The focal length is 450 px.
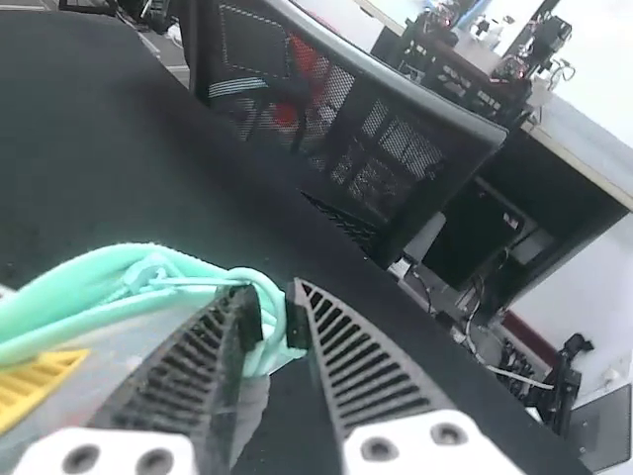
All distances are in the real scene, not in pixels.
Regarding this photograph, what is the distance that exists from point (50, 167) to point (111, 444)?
1.443 feet

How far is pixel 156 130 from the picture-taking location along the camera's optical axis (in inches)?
21.58

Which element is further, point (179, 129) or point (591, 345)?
point (591, 345)

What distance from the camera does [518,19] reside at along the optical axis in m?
1.476

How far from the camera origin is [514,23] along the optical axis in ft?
4.877

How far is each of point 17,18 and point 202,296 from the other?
25.81 inches

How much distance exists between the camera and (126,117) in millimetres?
541

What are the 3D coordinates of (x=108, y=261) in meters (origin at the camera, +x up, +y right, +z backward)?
(-0.008, -0.054, -0.121)

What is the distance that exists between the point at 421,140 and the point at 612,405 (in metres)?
1.174

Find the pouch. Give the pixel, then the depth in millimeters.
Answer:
(89, 286), 120 millimeters

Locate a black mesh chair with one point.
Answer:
(375, 140)

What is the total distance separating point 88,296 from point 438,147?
0.531 metres

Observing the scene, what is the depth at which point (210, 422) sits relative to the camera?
0.082 metres

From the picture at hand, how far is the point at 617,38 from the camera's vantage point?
5.082ft

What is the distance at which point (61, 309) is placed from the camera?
0.394ft

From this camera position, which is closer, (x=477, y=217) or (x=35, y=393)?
(x=35, y=393)

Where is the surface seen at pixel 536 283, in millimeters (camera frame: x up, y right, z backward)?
(-206, 898, -1794)

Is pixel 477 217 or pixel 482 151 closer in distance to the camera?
pixel 482 151

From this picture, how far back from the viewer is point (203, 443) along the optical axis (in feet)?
0.252
